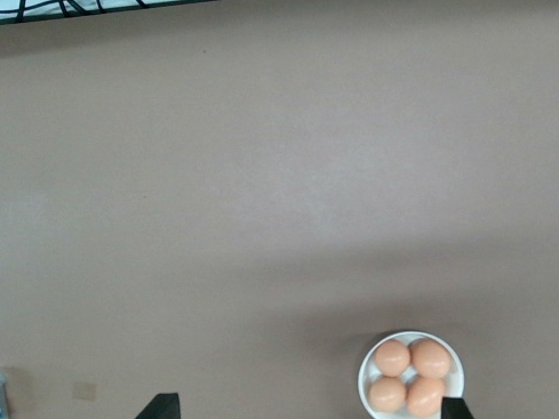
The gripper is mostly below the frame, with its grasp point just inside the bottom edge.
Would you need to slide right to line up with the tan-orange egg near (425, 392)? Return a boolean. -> true
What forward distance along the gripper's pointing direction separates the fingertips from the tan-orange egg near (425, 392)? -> 33 cm
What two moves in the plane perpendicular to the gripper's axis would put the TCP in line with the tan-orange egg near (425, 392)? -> right: 11 cm, then down: 15 cm
